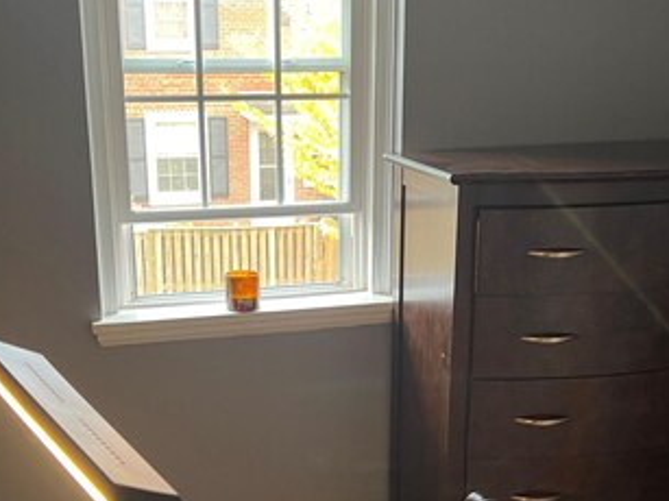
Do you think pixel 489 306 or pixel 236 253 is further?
pixel 236 253

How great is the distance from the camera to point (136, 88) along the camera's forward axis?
263cm

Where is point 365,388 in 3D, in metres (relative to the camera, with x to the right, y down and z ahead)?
(0.09, 0.39, 2.85)

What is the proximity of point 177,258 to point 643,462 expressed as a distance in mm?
1330

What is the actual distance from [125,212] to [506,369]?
1.06 metres

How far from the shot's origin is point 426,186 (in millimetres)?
2501

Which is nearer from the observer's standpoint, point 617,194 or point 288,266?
point 617,194

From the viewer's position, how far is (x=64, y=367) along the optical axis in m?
2.58

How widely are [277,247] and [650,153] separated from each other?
1016mm

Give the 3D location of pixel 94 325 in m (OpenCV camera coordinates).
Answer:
(-0.61, 0.19, 2.58)

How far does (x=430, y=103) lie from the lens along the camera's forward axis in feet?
8.97

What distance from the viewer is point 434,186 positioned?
8.01 ft

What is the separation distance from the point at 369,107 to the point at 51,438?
2023 millimetres

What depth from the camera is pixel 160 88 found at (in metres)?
2.64

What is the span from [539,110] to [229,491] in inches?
53.4

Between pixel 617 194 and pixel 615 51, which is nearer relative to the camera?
pixel 617 194

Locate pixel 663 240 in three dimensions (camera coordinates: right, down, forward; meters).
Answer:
(0.77, -0.02, 2.40)

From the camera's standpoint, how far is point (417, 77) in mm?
2712

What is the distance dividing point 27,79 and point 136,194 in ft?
1.35

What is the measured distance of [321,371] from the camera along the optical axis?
2.80m

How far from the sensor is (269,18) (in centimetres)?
269
